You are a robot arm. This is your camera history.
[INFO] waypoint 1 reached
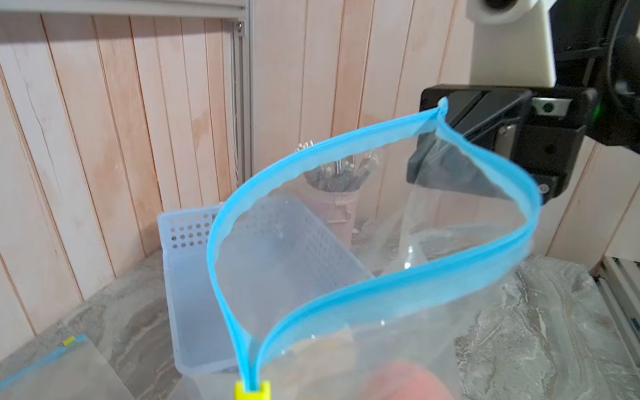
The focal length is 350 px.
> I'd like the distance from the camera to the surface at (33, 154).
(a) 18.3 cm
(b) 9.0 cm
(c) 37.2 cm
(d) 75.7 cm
(c)
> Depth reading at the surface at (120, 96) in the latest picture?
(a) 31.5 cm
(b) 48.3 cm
(b)
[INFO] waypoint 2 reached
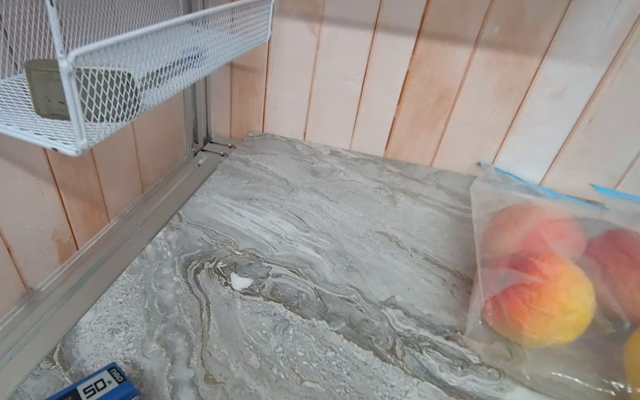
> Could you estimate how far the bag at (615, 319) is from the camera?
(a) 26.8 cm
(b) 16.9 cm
(a)
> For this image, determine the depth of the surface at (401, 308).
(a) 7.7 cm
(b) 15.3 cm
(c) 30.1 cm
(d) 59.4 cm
(c)
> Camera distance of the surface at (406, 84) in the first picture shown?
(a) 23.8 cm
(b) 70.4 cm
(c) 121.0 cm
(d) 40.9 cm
(b)
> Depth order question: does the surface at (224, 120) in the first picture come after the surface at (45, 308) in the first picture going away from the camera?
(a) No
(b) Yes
(b)
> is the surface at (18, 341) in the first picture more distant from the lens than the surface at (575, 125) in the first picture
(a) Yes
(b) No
(a)
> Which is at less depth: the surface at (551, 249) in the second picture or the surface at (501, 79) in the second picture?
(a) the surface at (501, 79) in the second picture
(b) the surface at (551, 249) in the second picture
(b)
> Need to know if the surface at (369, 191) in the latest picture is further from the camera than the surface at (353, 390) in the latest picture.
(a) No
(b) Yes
(b)
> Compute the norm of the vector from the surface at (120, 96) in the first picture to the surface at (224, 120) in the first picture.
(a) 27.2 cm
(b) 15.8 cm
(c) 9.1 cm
(a)
